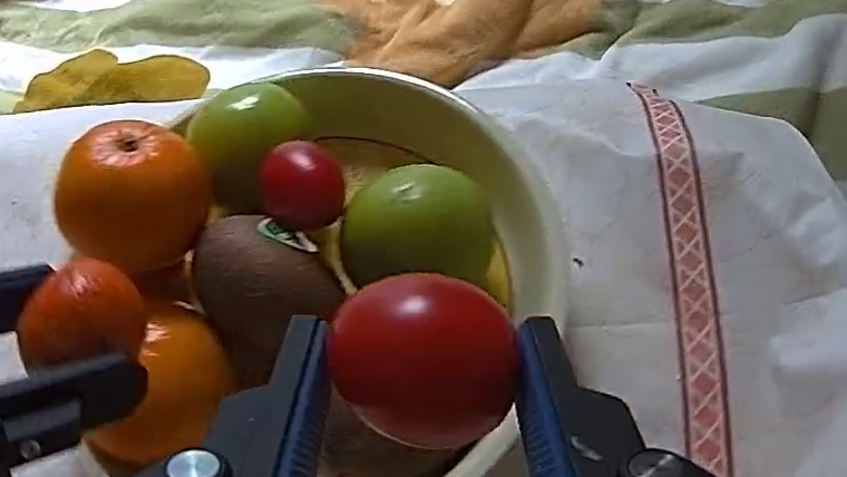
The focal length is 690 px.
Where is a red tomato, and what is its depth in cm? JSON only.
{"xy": [424, 360], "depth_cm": 10.3}
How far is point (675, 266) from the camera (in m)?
0.249
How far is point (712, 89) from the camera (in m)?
0.496
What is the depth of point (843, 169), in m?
0.429
